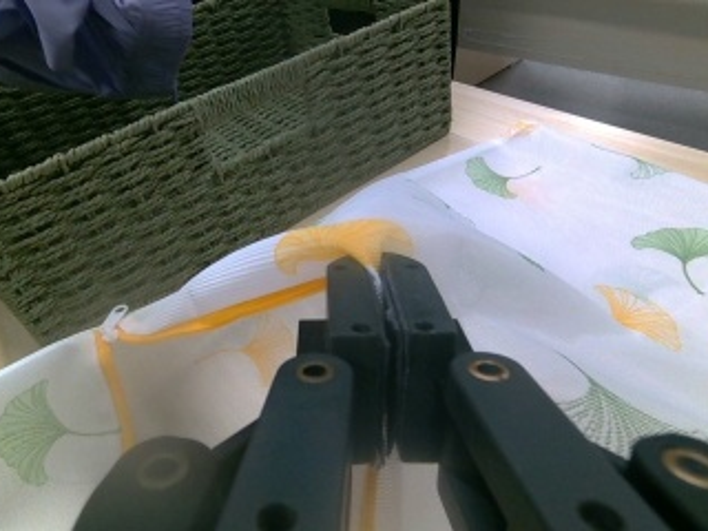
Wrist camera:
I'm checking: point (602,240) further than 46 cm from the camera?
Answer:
nope
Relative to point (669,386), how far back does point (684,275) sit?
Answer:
4.8 cm
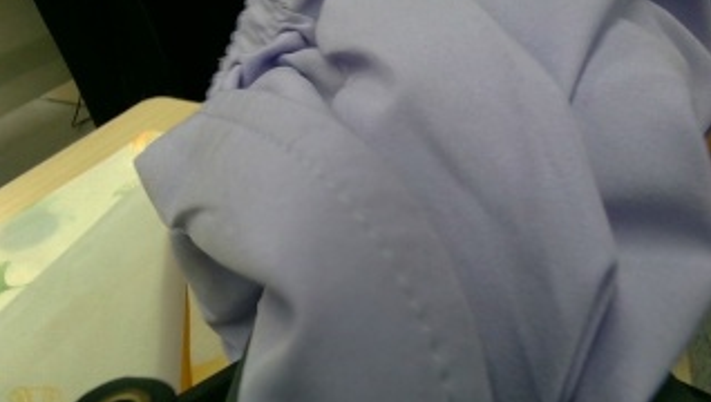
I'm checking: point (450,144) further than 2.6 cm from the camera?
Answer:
yep
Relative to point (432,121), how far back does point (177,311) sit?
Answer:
27.7 cm
